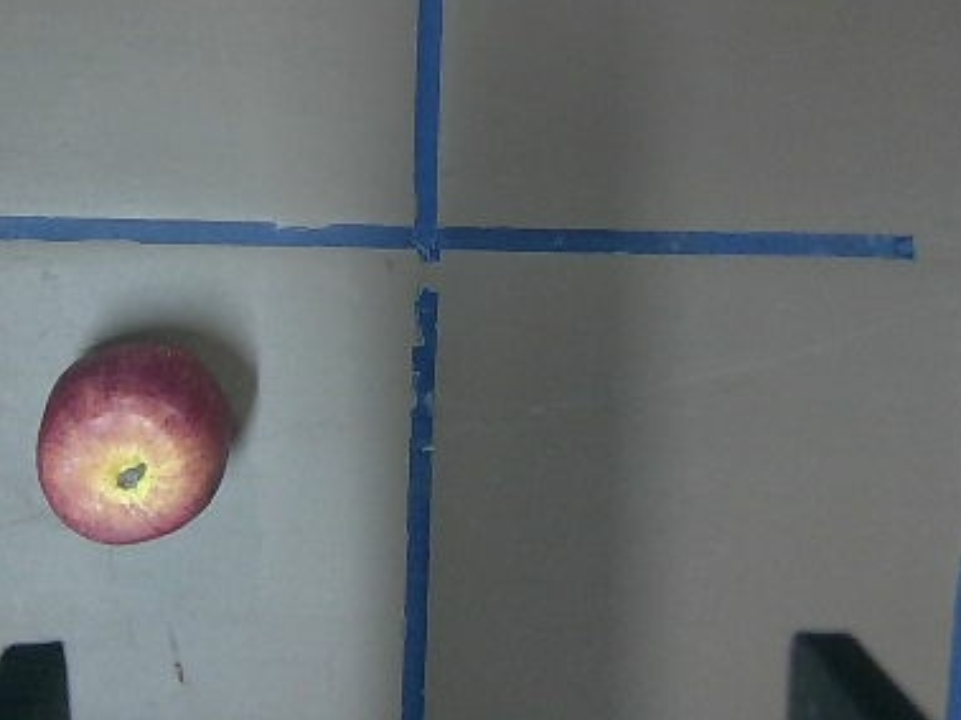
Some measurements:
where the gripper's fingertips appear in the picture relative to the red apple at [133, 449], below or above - below
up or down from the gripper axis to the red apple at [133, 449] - down
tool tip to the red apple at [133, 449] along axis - 273 millimetres
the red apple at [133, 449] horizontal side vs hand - left
